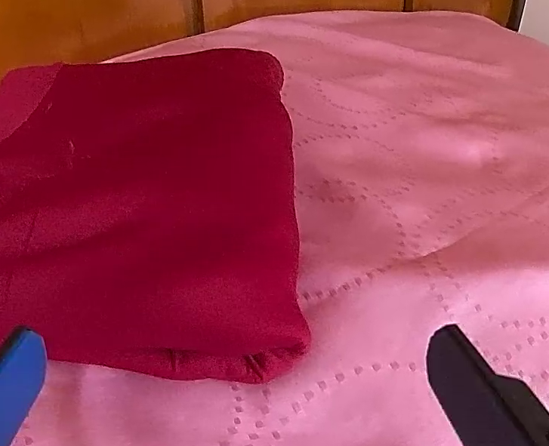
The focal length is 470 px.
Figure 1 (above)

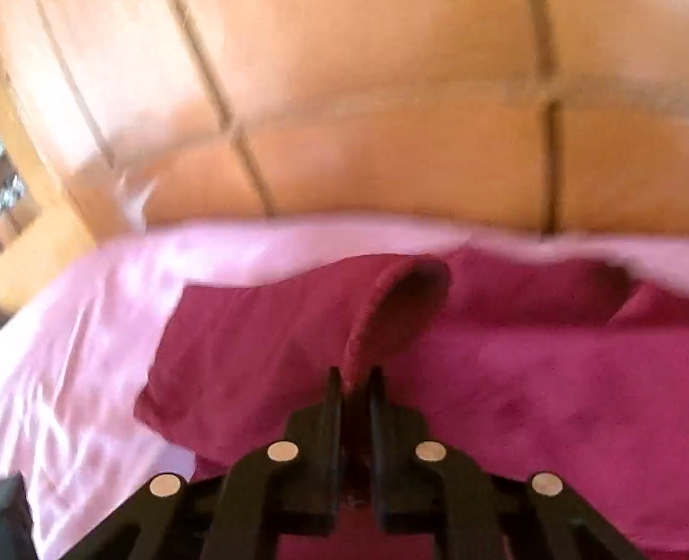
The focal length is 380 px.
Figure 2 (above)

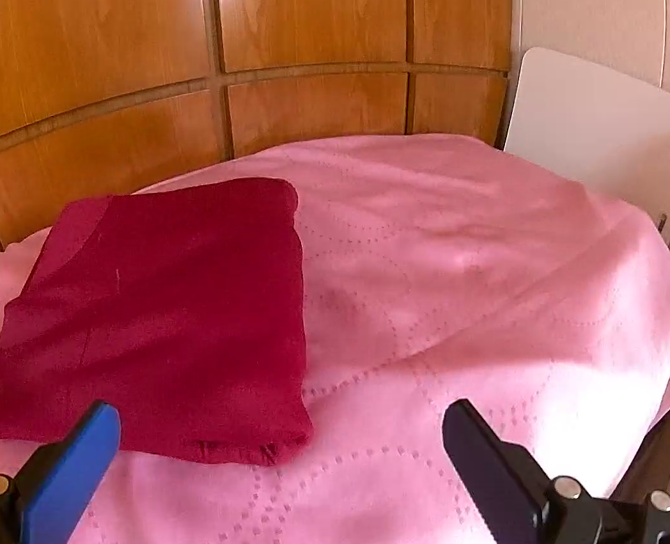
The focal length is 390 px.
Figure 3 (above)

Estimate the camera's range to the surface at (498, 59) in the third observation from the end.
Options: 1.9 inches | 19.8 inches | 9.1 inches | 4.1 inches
19.8 inches

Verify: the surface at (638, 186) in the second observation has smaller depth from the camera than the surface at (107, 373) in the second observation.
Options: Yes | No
Yes

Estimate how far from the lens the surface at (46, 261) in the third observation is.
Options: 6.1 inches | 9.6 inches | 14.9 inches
9.6 inches

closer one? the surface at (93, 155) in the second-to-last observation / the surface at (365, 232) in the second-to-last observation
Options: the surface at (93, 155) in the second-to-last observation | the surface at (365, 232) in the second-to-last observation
the surface at (365, 232) in the second-to-last observation

